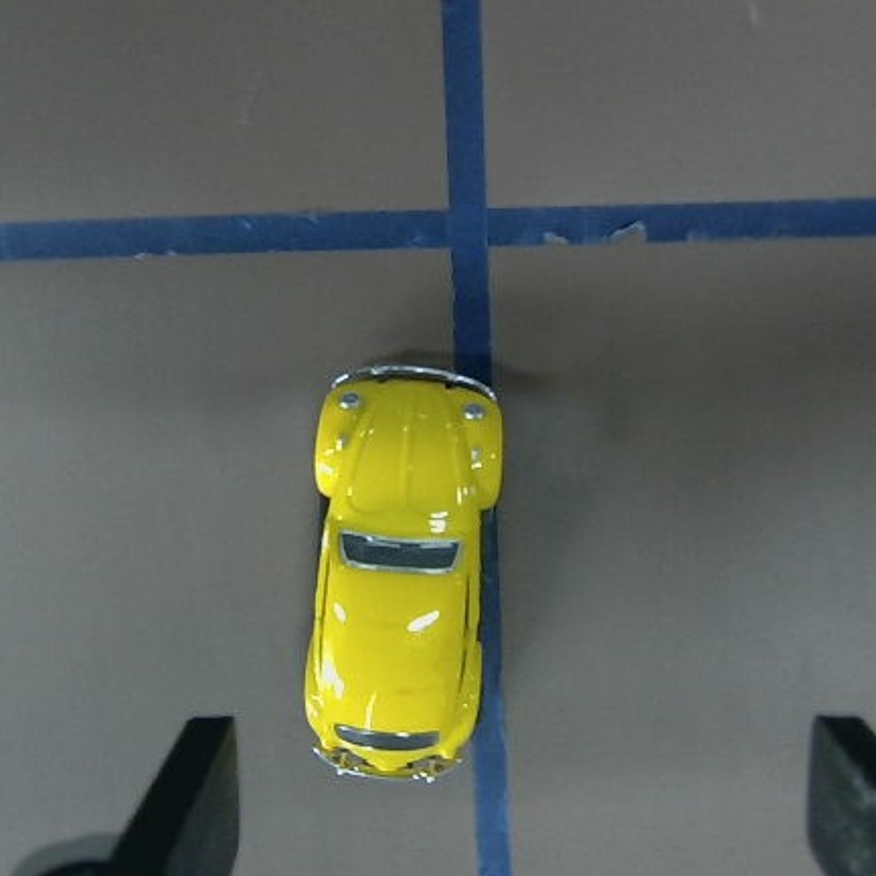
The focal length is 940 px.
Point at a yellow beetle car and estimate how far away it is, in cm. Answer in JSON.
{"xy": [401, 591], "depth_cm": 22.4}
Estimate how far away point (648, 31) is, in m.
0.234
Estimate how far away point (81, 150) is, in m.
0.240
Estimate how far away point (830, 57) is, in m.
0.235
